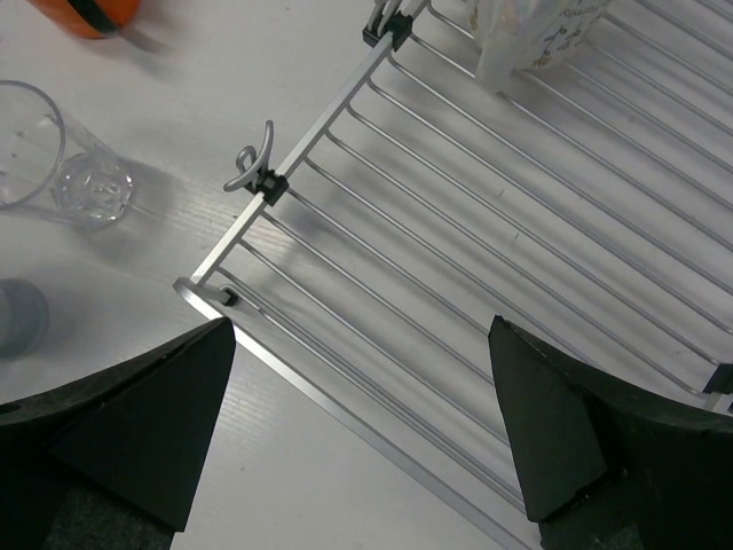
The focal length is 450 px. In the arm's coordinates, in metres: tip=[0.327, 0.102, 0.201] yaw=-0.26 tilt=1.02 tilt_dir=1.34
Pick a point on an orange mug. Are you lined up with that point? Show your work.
Orange mug: pixel (85, 17)
Where the gripper would land if it went straight down: (381, 334)
Error right in the image ≈ -0.207 m
Error up in the image ≈ 0.218 m
Image right, in the arm's axes = (cos(yaw), sin(yaw)) = (cos(-0.26), sin(-0.26)) = (0.966, -0.257)
Image up, in the arm's axes = (-sin(yaw), cos(yaw)) = (0.257, 0.966)
Move = error right × image right + error up × image up = -0.207 × (0.966, -0.257) + 0.218 × (0.257, 0.966) = (-0.144, 0.264) m
Target = tip + move = (0.327, 0.102) + (-0.144, 0.264) = (0.183, 0.366) m
Distance to move = √((-0.144)² + 0.264²) = 0.301 m
Lined up (within 0.02 m)? 0.301 ≥ 0.02, so no
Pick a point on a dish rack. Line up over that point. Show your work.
Dish rack: pixel (561, 205)
Where the gripper would land if it went straight down: (381, 334)
Error right in the image ≈ 0.138 m
Error up in the image ≈ 0.099 m
Image right, in the arm's axes = (cos(yaw), sin(yaw)) = (cos(-0.26), sin(-0.26)) = (0.966, -0.257)
Image up, in the arm's axes = (-sin(yaw), cos(yaw)) = (0.257, 0.966)
Move = error right × image right + error up × image up = 0.138 × (0.966, -0.257) + 0.099 × (0.257, 0.966) = (0.159, 0.060) m
Target = tip + move = (0.327, 0.102) + (0.159, 0.060) = (0.486, 0.162) m
Distance to move = √(0.159² + 0.060²) = 0.170 m
Already lined up (within 0.02 m)? 0.170 ≥ 0.02, so no
